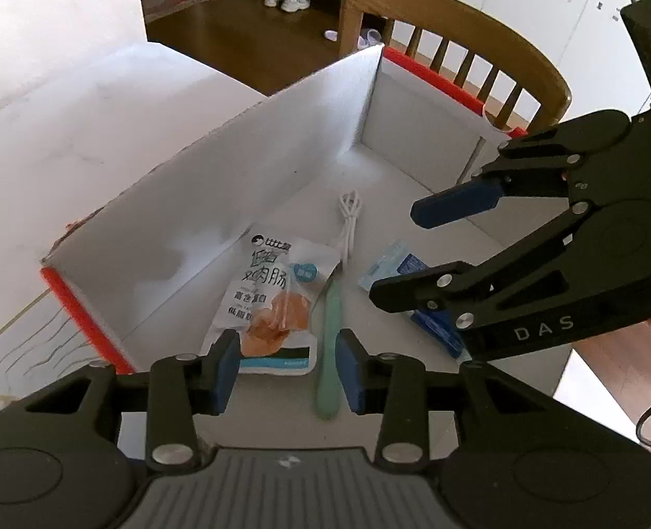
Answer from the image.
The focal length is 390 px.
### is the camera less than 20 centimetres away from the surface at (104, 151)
No

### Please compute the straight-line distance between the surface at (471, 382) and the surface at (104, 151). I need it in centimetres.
35.4 centimetres or so.

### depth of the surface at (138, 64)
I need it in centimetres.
It's about 38.5 centimetres away.

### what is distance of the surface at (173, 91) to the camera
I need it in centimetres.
That's 36.3 centimetres.

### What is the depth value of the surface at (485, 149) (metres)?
Looks like 0.259 metres.

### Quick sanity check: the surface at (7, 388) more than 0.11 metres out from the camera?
Yes

